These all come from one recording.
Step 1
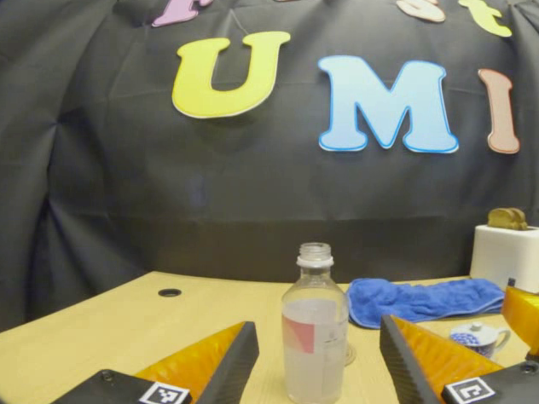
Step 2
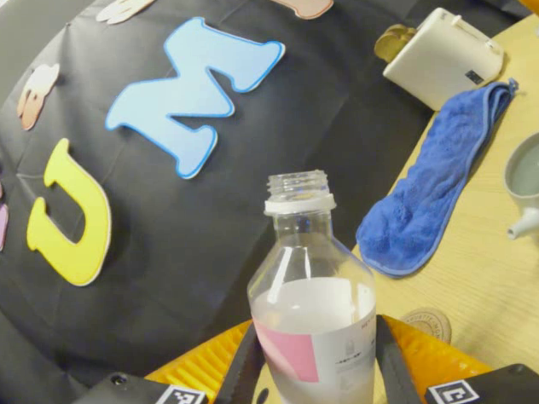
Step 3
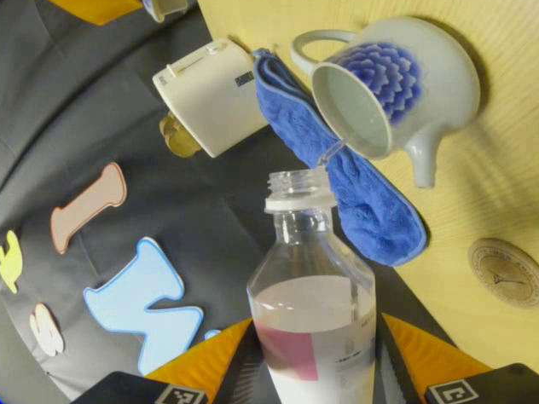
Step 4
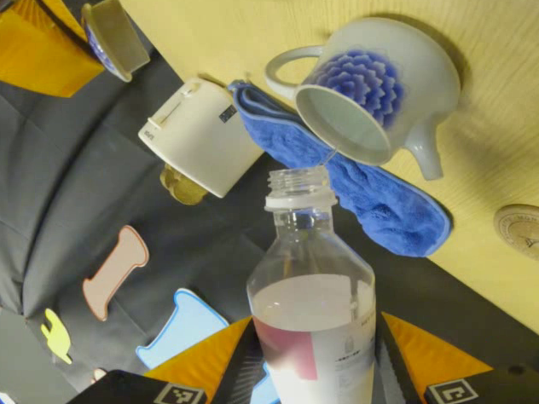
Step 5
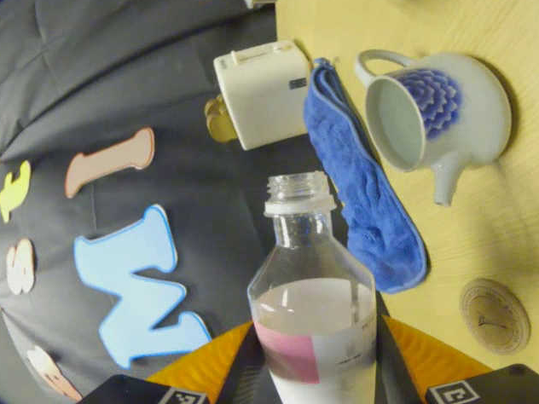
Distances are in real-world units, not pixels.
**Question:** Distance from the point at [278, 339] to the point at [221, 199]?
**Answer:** Approximately 46.4 centimeters.

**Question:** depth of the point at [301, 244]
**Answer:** It's 11.1 centimeters away.

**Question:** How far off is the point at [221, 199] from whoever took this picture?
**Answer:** 54.9 centimeters, roughly.

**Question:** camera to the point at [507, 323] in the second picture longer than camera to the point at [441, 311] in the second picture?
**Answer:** no

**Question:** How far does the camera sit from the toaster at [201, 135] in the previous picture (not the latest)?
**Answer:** I'd estimate 42.3 centimeters.

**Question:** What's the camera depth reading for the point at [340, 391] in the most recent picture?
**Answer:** The point at [340, 391] in the most recent picture sits about 9.7 centimeters away.

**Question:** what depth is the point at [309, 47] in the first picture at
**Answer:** That's 67.2 centimeters.

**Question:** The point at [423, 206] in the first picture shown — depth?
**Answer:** Estimated at 63.7 centimeters.

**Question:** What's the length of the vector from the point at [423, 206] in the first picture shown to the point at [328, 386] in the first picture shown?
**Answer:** I get 58.5 centimeters.

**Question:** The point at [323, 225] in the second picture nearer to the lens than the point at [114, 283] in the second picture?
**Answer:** yes

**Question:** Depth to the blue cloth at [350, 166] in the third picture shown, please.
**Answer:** That's 32.5 centimeters.

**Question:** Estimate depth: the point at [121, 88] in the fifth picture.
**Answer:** Roughly 44.2 centimeters from the viewpoint.

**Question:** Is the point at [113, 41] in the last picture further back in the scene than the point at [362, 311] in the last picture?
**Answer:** yes

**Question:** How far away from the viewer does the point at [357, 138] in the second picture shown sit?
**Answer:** That's 54.9 centimeters.

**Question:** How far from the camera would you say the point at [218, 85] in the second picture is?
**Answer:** 55.0 centimeters or so.

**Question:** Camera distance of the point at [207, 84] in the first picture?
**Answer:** It's about 71.2 centimeters away.

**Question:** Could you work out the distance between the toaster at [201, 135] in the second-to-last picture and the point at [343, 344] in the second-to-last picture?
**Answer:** 40.4 centimeters

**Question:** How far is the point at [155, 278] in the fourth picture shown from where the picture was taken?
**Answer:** Roughly 53.9 centimeters.

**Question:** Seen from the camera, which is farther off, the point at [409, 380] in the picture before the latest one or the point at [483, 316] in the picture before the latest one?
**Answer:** I'd go with the point at [483, 316] in the picture before the latest one.

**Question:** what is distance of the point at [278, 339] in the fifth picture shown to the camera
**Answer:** Estimated at 10.1 centimeters.

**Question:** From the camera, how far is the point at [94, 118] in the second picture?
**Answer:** It's about 56.4 centimeters away.

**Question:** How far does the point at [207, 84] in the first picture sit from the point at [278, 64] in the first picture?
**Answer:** It comes to 21.2 centimeters.

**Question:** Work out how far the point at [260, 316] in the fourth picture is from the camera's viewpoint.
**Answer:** Close to 10.5 centimeters.

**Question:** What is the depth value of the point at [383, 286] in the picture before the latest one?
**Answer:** The point at [383, 286] in the picture before the latest one sits about 48.7 centimeters away.

